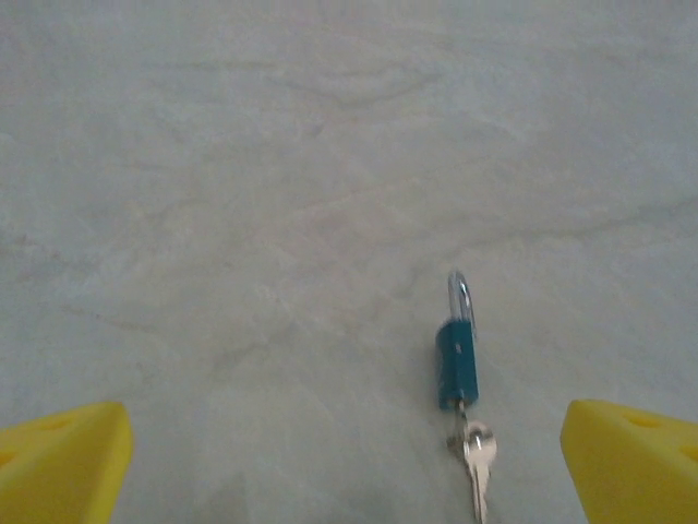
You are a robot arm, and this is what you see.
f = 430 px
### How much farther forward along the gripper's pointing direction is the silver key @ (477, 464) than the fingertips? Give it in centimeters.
2.8

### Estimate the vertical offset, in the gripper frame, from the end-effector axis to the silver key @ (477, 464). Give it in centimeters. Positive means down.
4.8

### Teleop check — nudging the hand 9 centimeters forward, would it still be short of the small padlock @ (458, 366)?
no

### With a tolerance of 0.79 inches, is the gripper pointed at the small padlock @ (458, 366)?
no

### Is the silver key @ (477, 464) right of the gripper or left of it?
right

